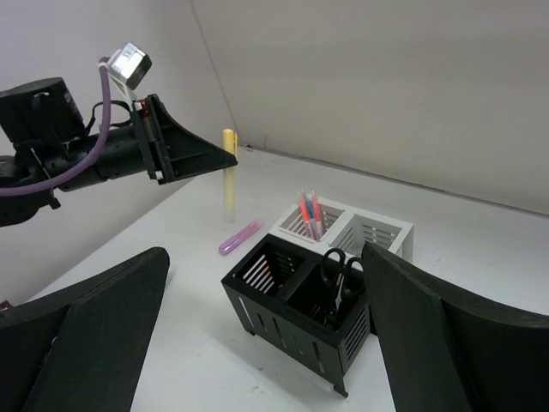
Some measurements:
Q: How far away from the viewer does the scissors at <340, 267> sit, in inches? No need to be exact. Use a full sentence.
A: The scissors at <340, 267> is at a depth of 16 inches.
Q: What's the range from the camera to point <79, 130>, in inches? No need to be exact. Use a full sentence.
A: Point <79, 130> appears at a camera distance of 14 inches.
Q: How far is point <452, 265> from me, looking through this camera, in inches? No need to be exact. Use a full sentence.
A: The estimated depth of point <452, 265> from the camera is 22 inches.
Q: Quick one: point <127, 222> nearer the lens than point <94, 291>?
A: No
